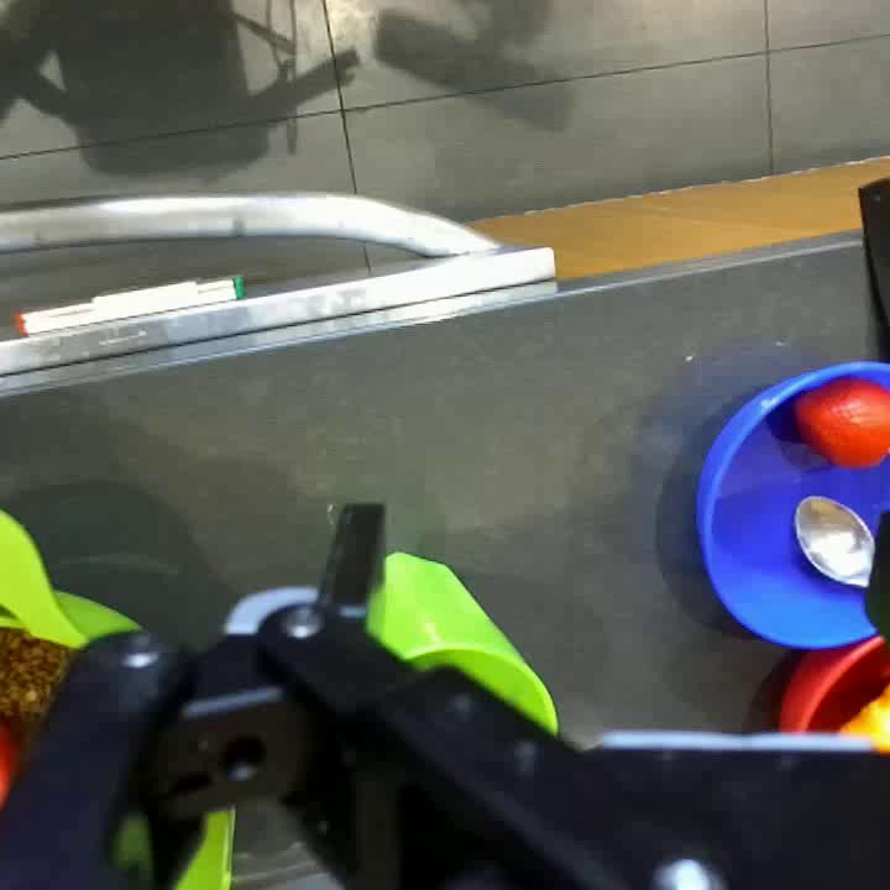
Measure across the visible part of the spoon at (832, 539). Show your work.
True size ≈ 3.7 cm
Endpoints: (824, 575), (842, 504)
Size in pixels = √((842 − 824)² + (575 − 504)²) = 73 px
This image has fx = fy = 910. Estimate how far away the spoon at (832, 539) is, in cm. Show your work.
Distance = focal length × true size ÷ size in pixels = 910 × 3.7 ÷ 73 = 46.1 cm
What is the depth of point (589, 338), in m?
0.418
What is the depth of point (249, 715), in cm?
11.0
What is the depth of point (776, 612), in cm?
44.9
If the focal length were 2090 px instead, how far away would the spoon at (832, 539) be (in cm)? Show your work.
Distance = focal length × true size ÷ size in pixels = 2090 × 3.7 ÷ 73 = 105.9 cm
